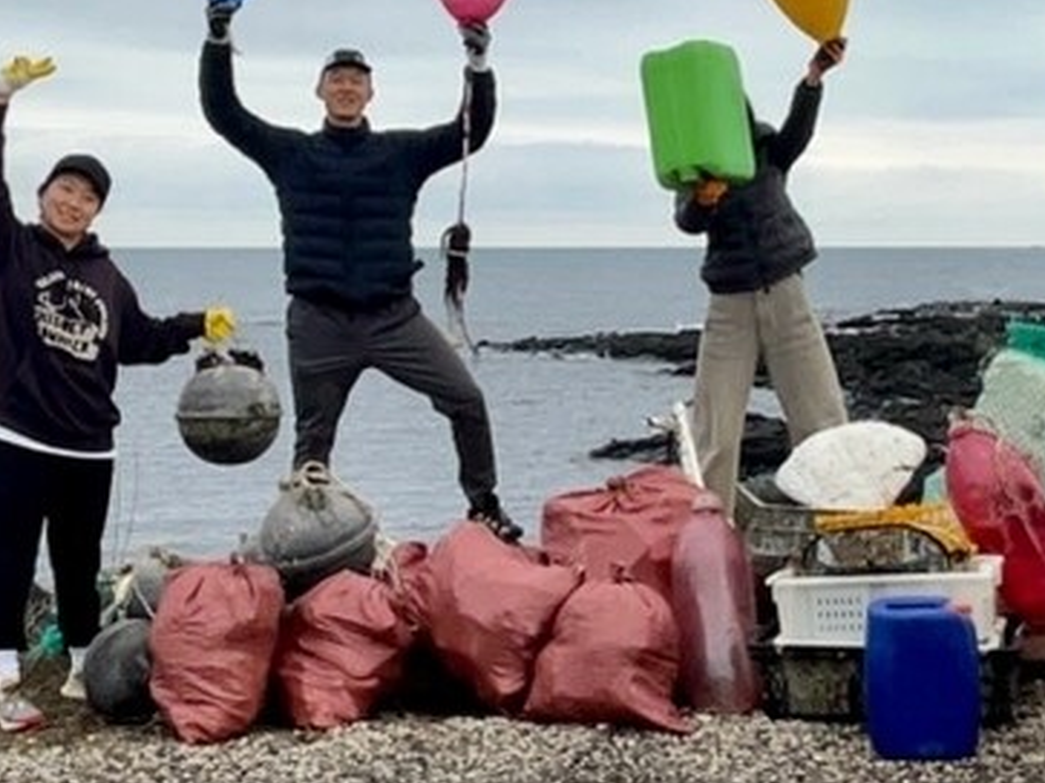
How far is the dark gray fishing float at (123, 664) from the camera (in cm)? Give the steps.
Edge pixels: (122, 618), (121, 724)
True size ~ 38.1 cm
Size in the image = sqrt((122 - 121)**2 + (724 - 618)**2) = 106 px
Focal length ~ 1920 px
Depth = focal length * true size / size in the image = 1920 * 38.1 / 106 = 690.1 cm
